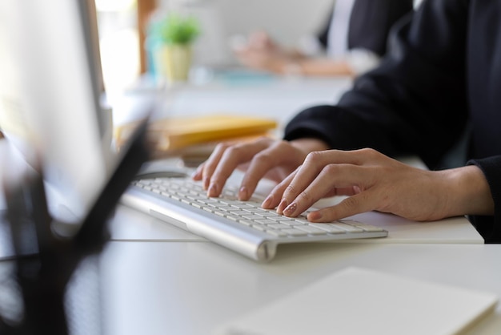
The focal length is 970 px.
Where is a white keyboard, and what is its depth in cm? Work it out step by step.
Position in the image: (242, 214)
Opposite edges: (129, 192), (383, 236)
Apparent size = √((383 - 129)² + (236 - 192)²) = 258 px
Real size ≈ 24.4 cm
Depth = focal length · real size / apparent size = 970 · 24.4 / 258 = 91.7 cm
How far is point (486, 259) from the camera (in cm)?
88.6
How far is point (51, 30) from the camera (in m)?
0.75
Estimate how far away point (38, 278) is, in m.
0.74
